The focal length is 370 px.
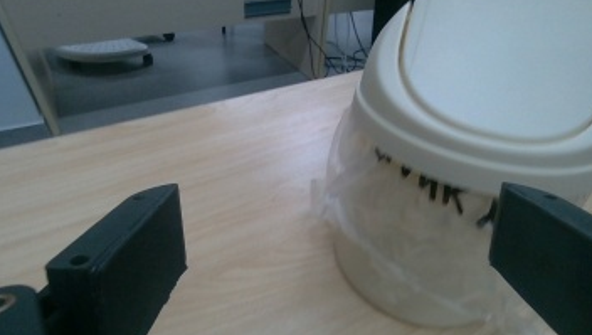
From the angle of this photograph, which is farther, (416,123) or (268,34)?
(268,34)

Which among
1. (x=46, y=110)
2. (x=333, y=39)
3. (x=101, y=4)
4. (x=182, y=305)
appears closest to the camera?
(x=182, y=305)

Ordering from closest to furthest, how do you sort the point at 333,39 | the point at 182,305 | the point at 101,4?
the point at 182,305 < the point at 101,4 < the point at 333,39

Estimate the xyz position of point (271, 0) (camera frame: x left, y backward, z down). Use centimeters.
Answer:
(10.0, -151.4, -68.0)

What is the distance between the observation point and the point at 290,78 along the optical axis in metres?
1.859

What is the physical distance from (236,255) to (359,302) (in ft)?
0.319

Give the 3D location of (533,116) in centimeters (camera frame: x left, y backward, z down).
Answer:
(-10.3, -15.7, -2.2)

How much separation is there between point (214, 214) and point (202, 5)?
1282 mm

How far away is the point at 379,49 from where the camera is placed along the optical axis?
188 millimetres

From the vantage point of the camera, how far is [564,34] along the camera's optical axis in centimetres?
16.3

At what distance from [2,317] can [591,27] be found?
221mm

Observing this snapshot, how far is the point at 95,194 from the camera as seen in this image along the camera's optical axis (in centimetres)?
32.0

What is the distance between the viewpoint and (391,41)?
0.609ft

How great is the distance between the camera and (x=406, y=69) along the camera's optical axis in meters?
0.175

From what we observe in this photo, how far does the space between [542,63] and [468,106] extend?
0.041 m

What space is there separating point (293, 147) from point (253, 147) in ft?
0.140

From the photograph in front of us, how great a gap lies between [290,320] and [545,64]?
0.203 metres

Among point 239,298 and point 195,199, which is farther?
point 195,199

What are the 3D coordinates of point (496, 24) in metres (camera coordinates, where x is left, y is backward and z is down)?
(-0.094, -0.171, -0.067)

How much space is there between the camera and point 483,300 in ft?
0.608

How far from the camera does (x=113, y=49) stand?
5.671 feet

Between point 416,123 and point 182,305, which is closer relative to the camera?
point 416,123

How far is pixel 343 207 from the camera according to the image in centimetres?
20.6
